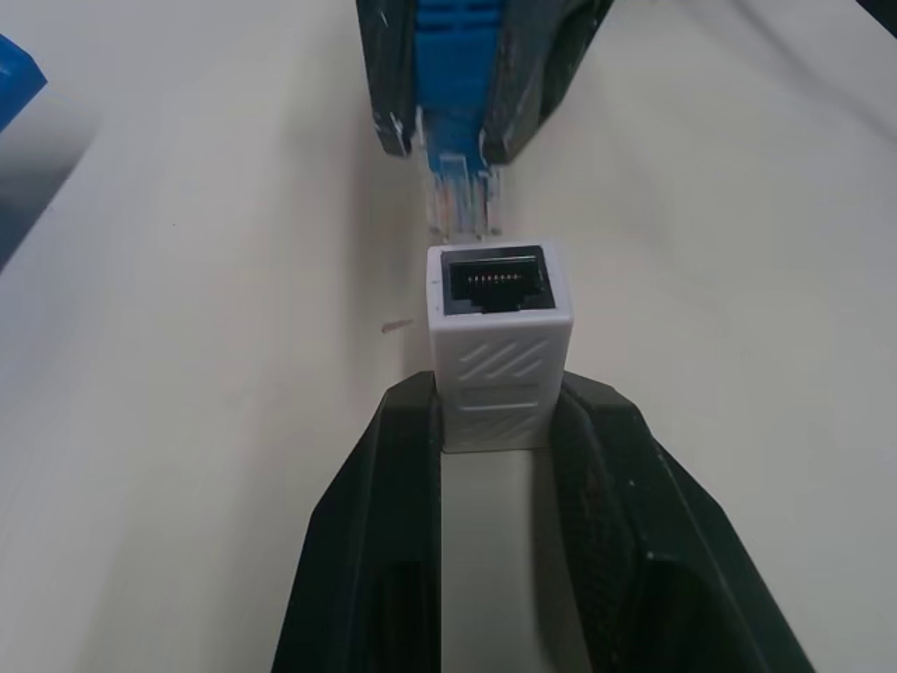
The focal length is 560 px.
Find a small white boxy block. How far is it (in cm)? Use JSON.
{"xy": [499, 309], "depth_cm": 8.0}
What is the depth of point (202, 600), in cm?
8.9
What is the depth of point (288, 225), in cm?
14.5
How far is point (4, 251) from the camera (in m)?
0.14
